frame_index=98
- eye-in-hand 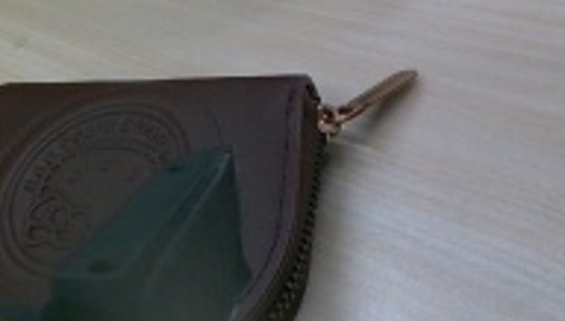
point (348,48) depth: 8 in.
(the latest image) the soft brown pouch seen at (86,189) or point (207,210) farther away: The soft brown pouch seen at (86,189).
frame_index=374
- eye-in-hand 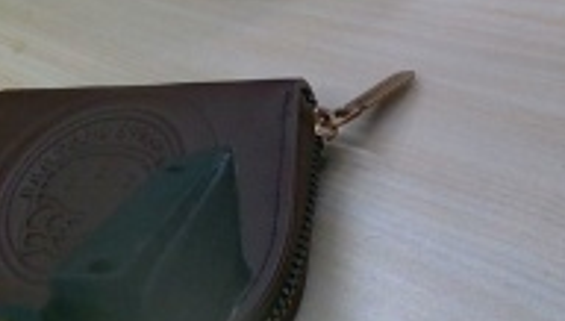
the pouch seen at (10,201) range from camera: 7 in.
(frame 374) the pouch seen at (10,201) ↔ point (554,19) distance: 6 in.
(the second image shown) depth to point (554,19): 7 in.
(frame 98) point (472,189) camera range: 6 in.
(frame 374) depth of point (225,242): 4 in.
